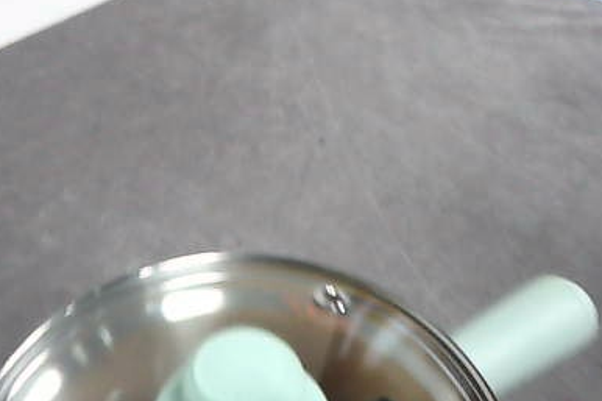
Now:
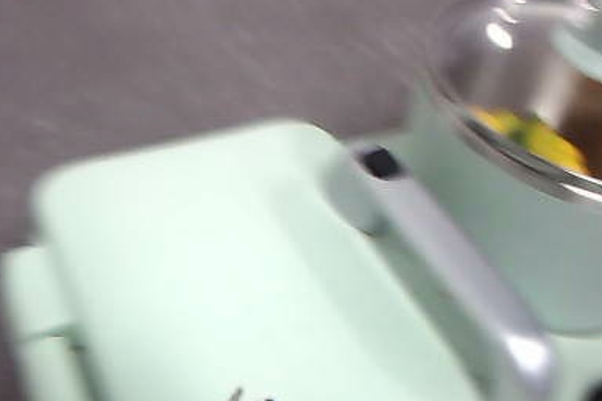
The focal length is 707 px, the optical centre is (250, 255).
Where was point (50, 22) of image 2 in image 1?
out of view
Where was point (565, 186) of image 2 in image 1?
out of view
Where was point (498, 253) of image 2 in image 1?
out of view
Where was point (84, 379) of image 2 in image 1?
out of view
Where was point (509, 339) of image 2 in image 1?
out of view
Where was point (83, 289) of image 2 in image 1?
out of view
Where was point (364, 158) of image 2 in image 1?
out of view
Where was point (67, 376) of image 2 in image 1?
out of view
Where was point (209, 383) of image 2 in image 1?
out of view
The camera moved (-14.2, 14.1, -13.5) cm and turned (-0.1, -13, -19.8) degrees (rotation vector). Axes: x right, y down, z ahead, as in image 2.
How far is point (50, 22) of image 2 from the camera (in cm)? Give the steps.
Same point in image 1: out of view, so can't triangulate
Estimated depth: about 59.0 cm
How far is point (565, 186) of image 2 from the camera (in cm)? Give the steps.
Same point in image 1: out of view, so can't triangulate
Estimated depth: about 29.3 cm
